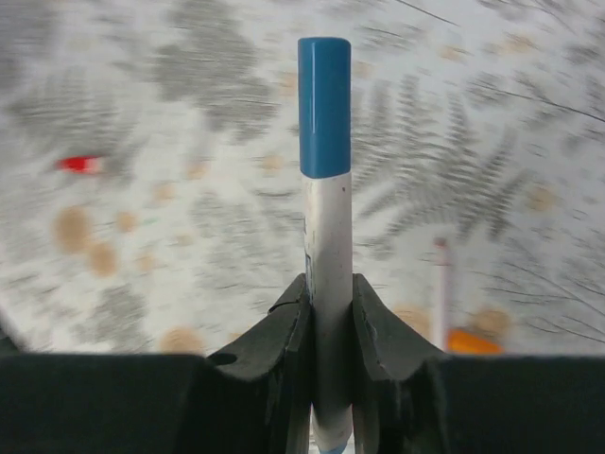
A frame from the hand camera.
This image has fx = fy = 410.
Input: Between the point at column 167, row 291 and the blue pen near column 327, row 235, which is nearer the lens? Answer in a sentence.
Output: From the camera's viewpoint, the closer of the blue pen near column 327, row 235 and the point at column 167, row 291 is the blue pen near column 327, row 235.
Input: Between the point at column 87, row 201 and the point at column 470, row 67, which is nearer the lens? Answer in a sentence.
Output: From the camera's viewpoint, the closer of the point at column 470, row 67 and the point at column 87, row 201 is the point at column 470, row 67.
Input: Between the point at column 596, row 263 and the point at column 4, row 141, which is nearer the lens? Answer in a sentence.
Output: From the camera's viewpoint, the closer of the point at column 4, row 141 and the point at column 596, row 263 is the point at column 596, row 263.
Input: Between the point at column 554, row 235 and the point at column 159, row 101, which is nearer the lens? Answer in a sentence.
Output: From the camera's viewpoint, the closer of the point at column 159, row 101 and the point at column 554, row 235 is the point at column 554, row 235.
